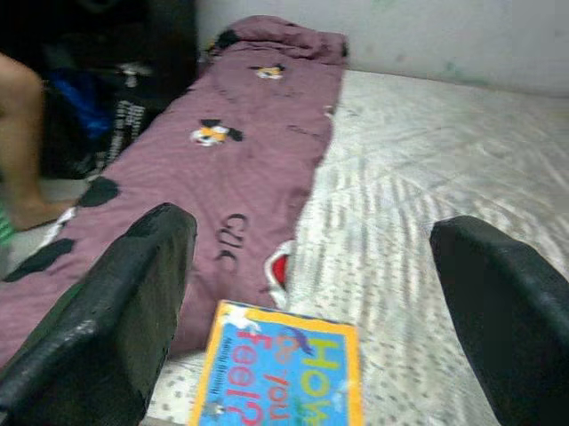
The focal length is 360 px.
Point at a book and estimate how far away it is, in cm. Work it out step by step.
Position in the image: (279, 367)
Edge pixels: (205, 363), (358, 363)
Size in the image = 358 - 205 = 153 px
Physical size ≈ 18.4 cm
Depth = focal length * physical size / size in the image = 360 * 18.4 / 153 = 43.3 cm
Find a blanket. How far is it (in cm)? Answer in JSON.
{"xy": [232, 154], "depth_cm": 78.3}
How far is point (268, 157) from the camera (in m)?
0.78
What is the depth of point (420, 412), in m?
0.41
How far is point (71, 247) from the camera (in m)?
0.54
